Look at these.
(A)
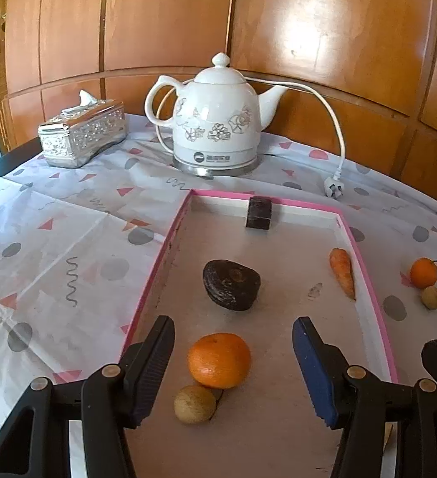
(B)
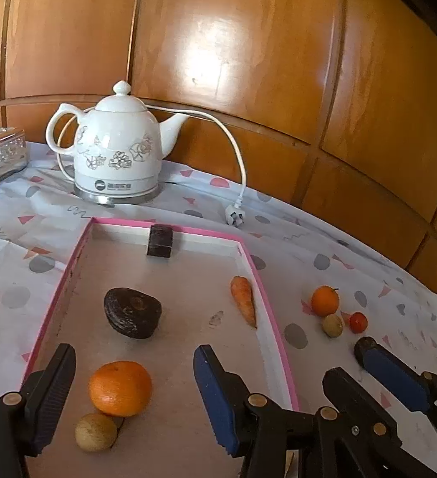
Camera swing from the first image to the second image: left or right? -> right
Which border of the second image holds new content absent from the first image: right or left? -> right
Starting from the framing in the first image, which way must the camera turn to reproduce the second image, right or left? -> right
